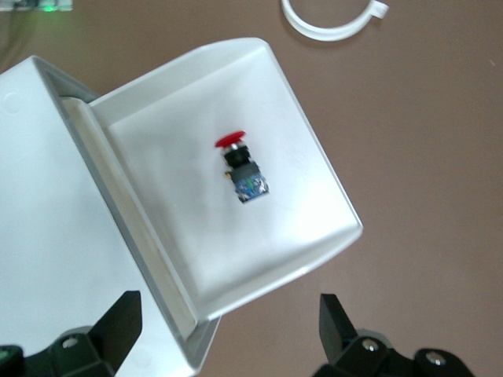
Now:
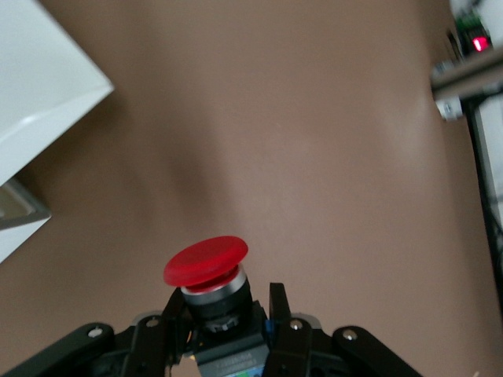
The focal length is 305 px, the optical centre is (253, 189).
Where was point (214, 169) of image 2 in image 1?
[375, 277]
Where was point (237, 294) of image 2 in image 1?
moved
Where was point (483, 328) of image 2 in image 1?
out of view
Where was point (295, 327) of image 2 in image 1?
on the gripper
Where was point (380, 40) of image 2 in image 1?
out of view
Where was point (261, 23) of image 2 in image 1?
[445, 168]
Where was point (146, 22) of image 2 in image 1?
[351, 146]
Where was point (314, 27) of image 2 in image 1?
[491, 182]
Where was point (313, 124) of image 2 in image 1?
[471, 262]
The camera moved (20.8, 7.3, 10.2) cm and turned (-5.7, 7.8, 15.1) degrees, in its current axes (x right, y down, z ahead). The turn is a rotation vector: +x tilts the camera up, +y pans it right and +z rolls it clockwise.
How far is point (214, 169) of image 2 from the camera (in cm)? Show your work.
Same point in image 1: (375, 277)
Lens distortion: small
With the camera's turn undone = (375, 277) rotated by (5.7, -7.8, -15.1) degrees = (341, 215)
Parallax in x = 341 - 214 = 127 px
Pixels from centre = 341 - 253 = 88 px
Depth = (focal length * move right - pixels from centre * move ahead) / parallax = (305 * 20.8 - 88 * 10.2) / 127 = (6344 - 897.6) / 127 = 5446.4 / 127 = 42.9 cm
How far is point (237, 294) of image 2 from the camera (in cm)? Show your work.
Same point in image 1: it moved, so can't triangulate
Depth by eye ~ 12.8 cm
